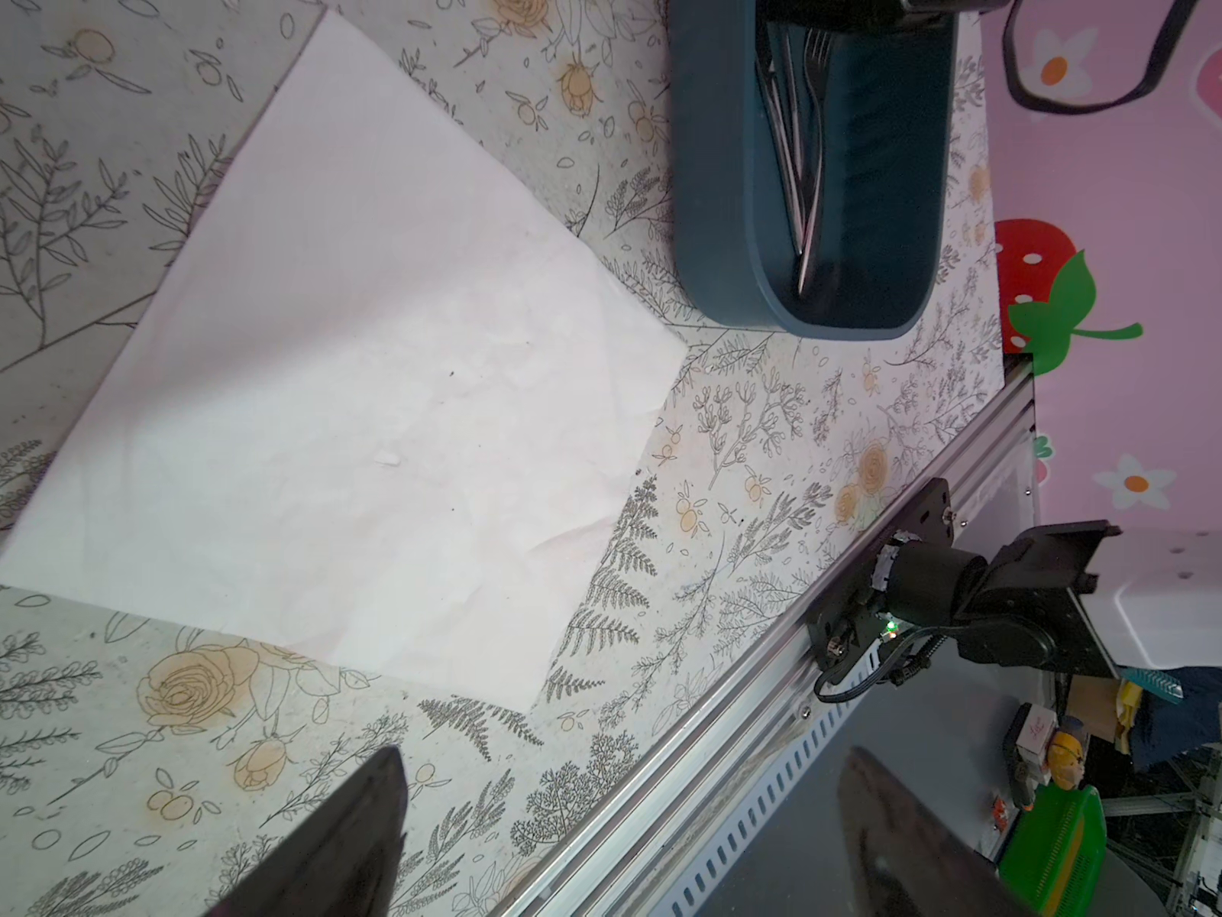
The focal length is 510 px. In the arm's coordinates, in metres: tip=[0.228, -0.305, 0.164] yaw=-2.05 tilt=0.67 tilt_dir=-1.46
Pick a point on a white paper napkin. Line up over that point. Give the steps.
White paper napkin: at (343, 469)
Going straight down, the gripper lands at: (420, 573)
Gap right in the picture: about -0.027 m
Gap up in the picture: about 0.043 m
Picture right, in the arm's axes = (cos(yaw), sin(yaw)) = (cos(-2.05), sin(-2.05)) = (-0.461, -0.887)
Picture up, in the arm's axes = (-sin(yaw), cos(yaw)) = (0.887, -0.461)
Move = gap right * picture right + gap up * picture up = -0.027 * (-0.461, -0.887) + 0.043 * (0.887, -0.461) = (0.051, 0.004) m
Target = tip + move = (0.228, -0.305) + (0.051, 0.004) = (0.279, -0.301) m
Length of the move = sqrt(0.051^2 + 0.004^2) = 0.051 m
Lined up already (within 0.02 m)? 0.051 >= 0.02, so no
